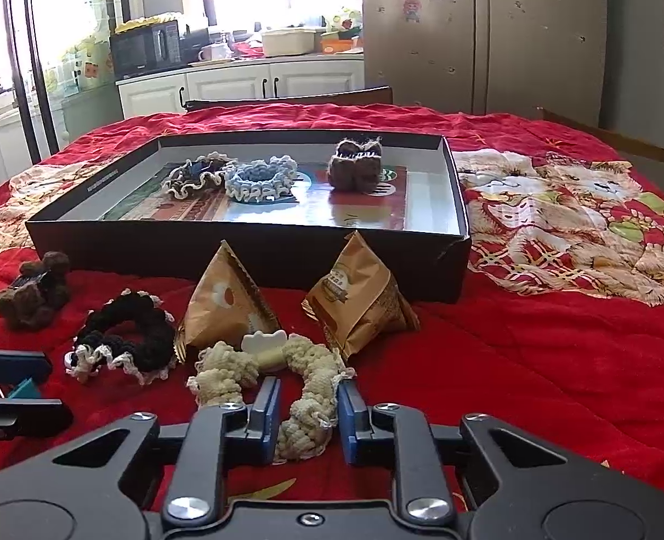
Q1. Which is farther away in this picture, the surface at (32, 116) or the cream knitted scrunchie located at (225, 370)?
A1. The surface at (32, 116).

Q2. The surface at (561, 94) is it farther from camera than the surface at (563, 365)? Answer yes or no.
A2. Yes.

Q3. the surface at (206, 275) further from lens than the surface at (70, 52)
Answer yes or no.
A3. No.

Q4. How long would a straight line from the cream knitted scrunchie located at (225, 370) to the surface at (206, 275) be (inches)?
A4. 2 inches.

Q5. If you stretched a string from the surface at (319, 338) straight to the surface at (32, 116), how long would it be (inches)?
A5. 82 inches.

